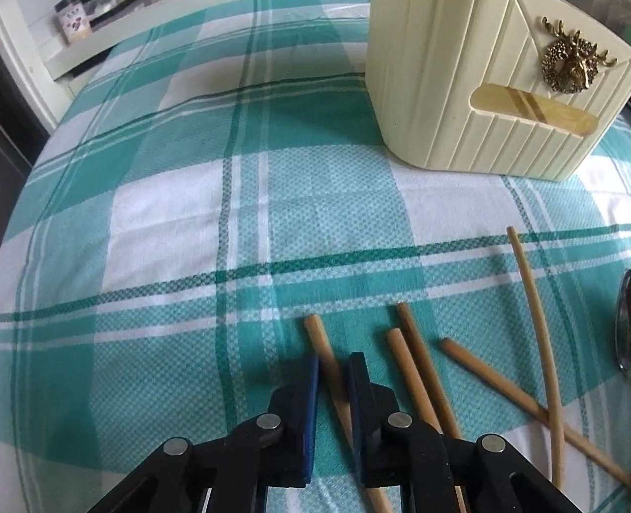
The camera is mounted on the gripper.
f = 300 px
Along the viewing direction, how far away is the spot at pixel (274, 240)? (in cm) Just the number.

15

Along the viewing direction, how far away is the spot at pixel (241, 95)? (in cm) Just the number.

22

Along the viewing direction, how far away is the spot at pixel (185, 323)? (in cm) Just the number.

13

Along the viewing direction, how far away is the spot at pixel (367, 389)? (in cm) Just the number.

9

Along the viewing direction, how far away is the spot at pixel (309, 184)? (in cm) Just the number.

17

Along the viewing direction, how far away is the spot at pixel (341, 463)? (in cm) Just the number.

10

